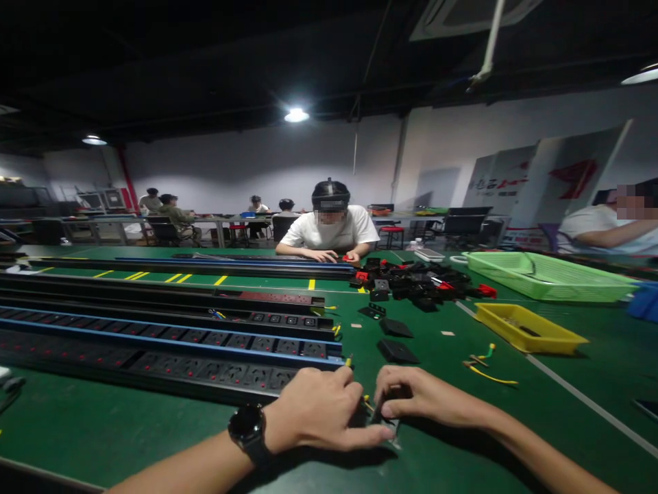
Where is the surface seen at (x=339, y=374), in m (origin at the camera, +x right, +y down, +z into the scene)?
(0.013, 0.255, 0.338)

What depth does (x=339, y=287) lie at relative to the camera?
0.83 m

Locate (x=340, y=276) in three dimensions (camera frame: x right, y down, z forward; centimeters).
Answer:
(3.6, 15.3, 88.5)

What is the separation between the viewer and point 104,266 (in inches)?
34.30

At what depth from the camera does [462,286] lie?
0.88 metres

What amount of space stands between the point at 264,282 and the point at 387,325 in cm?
46.9

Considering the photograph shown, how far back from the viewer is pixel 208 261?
941 millimetres

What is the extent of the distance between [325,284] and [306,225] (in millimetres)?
580

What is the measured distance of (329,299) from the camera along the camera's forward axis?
2.428ft

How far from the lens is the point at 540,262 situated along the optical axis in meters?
1.16

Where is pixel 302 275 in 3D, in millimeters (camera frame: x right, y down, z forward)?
(-112, 159, 888)

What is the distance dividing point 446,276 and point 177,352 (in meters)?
0.92

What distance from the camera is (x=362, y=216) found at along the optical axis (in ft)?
4.17

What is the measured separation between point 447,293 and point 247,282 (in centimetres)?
69.6

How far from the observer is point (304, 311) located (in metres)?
0.57

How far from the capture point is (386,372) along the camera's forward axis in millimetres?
401
